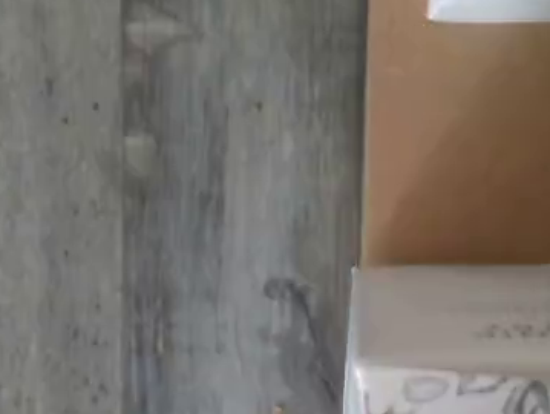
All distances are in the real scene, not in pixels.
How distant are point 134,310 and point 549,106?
183 millimetres

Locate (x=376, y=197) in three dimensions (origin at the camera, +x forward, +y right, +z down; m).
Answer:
(0.307, 0.034, -0.003)

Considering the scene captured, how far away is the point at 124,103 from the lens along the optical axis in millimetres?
374

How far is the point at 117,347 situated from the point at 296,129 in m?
0.114

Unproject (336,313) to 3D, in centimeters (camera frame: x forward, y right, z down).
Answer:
(38.0, 2.5, 4.4)

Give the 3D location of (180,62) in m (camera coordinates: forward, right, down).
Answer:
(0.373, -0.038, -0.058)

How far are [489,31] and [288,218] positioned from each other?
118mm

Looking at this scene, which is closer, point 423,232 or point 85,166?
point 423,232

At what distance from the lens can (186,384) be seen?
381 mm

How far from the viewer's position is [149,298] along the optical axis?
1.243 feet

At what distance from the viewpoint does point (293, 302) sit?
0.380 metres

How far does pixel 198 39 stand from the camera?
14.68 inches

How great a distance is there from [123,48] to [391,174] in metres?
0.130

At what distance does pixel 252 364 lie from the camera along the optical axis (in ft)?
1.250

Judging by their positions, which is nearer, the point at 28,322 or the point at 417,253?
the point at 417,253

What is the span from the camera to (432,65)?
0.995ft

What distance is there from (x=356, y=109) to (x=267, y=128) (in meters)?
0.037

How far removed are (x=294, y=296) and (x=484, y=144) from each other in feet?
0.372

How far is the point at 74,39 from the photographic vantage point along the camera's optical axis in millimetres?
372

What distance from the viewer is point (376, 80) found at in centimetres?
30.5
